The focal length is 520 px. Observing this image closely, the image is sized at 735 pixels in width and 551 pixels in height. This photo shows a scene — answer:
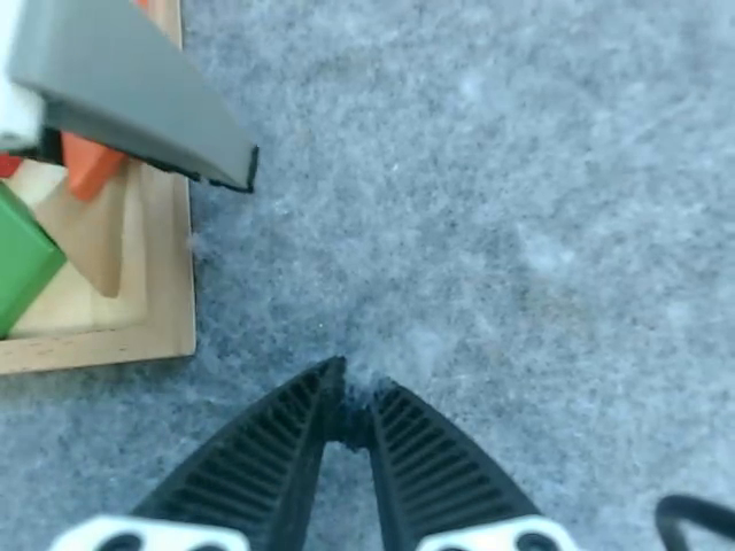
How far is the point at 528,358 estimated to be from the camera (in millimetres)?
130

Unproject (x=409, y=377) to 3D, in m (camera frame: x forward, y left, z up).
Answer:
(0.134, -0.007, -0.026)

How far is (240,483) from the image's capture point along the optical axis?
3.43 inches

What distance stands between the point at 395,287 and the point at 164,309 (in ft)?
0.20

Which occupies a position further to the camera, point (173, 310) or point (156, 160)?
point (173, 310)

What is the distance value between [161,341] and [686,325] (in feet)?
0.44

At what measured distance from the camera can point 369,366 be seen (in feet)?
0.45

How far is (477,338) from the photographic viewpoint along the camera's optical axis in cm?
13.3

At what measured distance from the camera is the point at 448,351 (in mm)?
133

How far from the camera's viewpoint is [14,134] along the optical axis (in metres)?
0.08

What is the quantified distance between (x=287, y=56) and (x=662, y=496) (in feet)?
0.50

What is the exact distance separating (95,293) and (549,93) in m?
0.14

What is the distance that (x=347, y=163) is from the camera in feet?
0.47

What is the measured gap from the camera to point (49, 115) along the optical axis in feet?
0.30

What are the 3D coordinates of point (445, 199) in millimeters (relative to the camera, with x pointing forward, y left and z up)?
(138, -17, 20)

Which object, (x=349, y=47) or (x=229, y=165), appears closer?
(x=229, y=165)

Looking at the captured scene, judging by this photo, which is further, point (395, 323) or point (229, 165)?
point (395, 323)

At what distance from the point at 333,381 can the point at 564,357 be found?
0.06 m

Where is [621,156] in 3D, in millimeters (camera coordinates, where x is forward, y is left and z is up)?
(132, -61, 30)

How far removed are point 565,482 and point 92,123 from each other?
12.7 centimetres

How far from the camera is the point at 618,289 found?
0.421 feet
